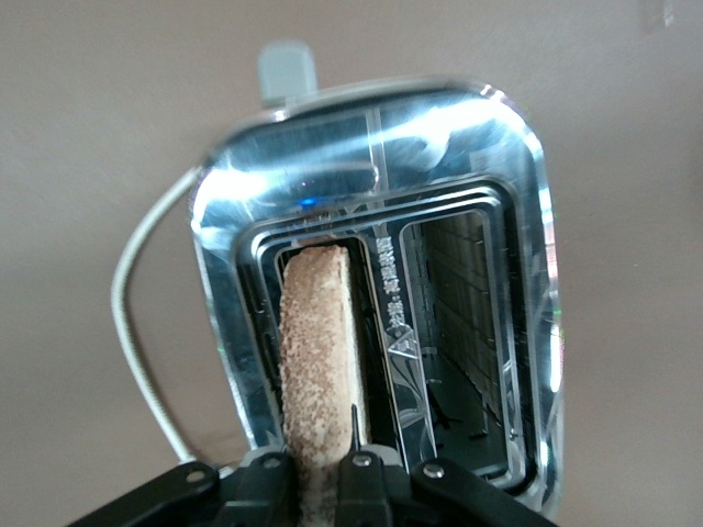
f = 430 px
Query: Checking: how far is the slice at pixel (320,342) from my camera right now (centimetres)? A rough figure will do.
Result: Roughly 14 cm.
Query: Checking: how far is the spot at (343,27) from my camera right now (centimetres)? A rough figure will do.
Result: Roughly 32 cm.
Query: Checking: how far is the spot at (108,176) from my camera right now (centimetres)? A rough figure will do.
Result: Roughly 32 cm.
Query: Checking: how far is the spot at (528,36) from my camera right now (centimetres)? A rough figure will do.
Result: Roughly 34 cm.
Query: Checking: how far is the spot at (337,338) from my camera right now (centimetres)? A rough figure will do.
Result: Roughly 14 cm.
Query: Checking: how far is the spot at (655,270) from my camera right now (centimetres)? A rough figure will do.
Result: Roughly 40 cm.
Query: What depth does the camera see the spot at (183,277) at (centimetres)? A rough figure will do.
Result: Roughly 35 cm.
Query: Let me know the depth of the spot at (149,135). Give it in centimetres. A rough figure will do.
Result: Roughly 32 cm.
